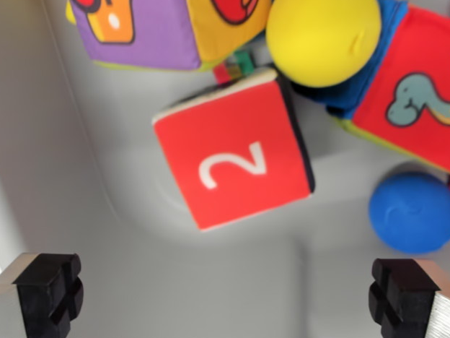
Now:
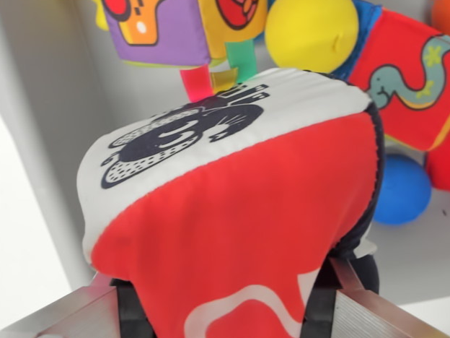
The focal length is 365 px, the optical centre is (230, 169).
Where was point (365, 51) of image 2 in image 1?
[389, 55]
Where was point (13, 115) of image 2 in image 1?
out of view
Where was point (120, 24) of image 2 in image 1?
[89, 17]
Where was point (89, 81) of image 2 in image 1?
[59, 85]
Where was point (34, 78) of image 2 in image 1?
out of view
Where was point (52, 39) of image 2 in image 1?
[10, 35]
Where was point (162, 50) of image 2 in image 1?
[140, 50]
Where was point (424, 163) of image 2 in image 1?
[448, 183]
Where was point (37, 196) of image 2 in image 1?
out of view
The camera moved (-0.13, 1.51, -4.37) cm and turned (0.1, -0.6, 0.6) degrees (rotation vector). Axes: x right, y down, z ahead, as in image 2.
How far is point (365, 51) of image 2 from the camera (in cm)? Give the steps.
In image 1: (389, 55)
Lens distortion: small
With the camera's turn undone = (389, 55) rotated by (-0.1, 0.6, -0.6) degrees = (392, 53)
Parallax in x = 392 - 365 = 27 px
Pixels from centre = 392 - 230 = 162 px
Depth = (focal length * move right - pixels from centre * move ahead) / parallax = (365 * (-0.13) - 162 * (-4.37)) / 27 = (-47.45 - (-707.94)) / 27 = 660.49 / 27 = 24.5 cm
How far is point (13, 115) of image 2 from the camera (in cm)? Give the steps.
In image 1: out of view, so can't triangulate
Depth by eye: about 22.4 cm
